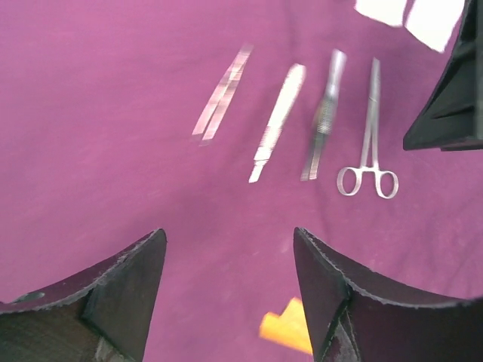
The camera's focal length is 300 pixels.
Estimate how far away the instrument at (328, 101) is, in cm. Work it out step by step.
Actual size: about 13.0 cm
Endpoints: (310, 179), (340, 51)
Apparent size = sqrt((340 - 310)^2 + (179 - 51)^2) = 131 px
Distance = focal length * actual size / apparent size = 300 * 13.0 / 131 = 29.8 cm
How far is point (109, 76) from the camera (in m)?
0.239
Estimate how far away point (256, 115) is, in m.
0.268
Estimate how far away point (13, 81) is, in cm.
22.4
